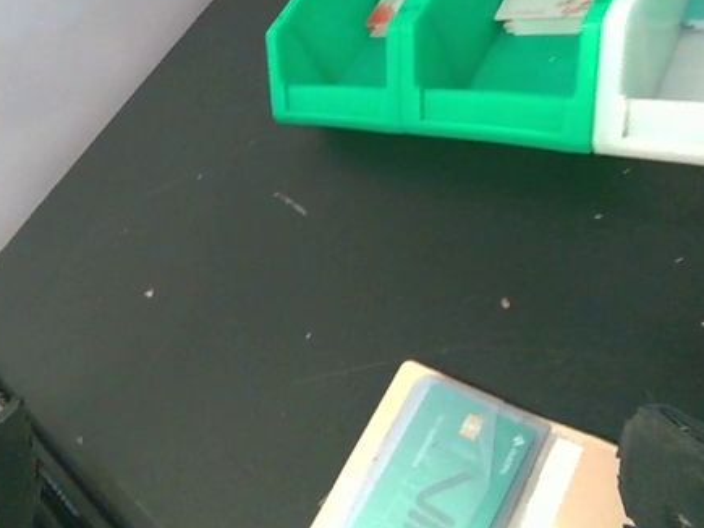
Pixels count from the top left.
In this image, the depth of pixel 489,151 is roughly forty centimetres.
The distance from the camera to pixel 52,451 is forty-four centimetres.
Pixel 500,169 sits thirty-nine centimetres from the camera.
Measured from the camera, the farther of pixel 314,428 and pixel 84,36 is pixel 84,36.
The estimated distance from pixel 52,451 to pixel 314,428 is twenty-one centimetres.
